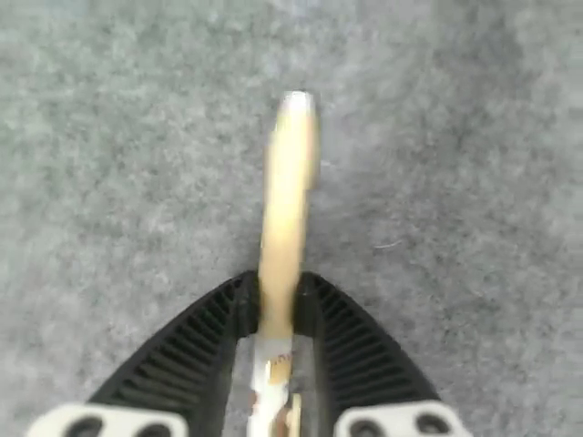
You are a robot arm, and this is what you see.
<question>What distance separates the surface at column 534, row 19 from the camera? (in inches)</question>
<answer>4.8</answer>
<question>How far apart are the surface at column 465, row 171 and the surface at column 76, row 330 in real space, point to point? (in inches)</question>
<answer>4.8</answer>
<question>Are the camera and the surface at column 76, row 330 separated by more than 10 inches? Write 1 for yes and 0 for no.</question>
<answer>0</answer>
<question>How far does the surface at column 78, row 180 lie from the point of view of this shot? (in inches)</question>
<answer>4.5</answer>
<question>I need the actual distance from the surface at column 322, row 280 to the surface at column 78, row 180, not the on-screen one. (in inches)</question>
<answer>2.9</answer>
<question>Tell me how far into the scene the surface at column 465, row 171 sits, measured from the camera. (in inches)</question>
<answer>4.9</answer>
<question>Tell me the distance from the viewpoint to the surface at column 322, row 280. (in inches)</question>
<answer>4.8</answer>
<question>Range to the surface at column 70, row 87? (in inches)</question>
<answer>4.4</answer>
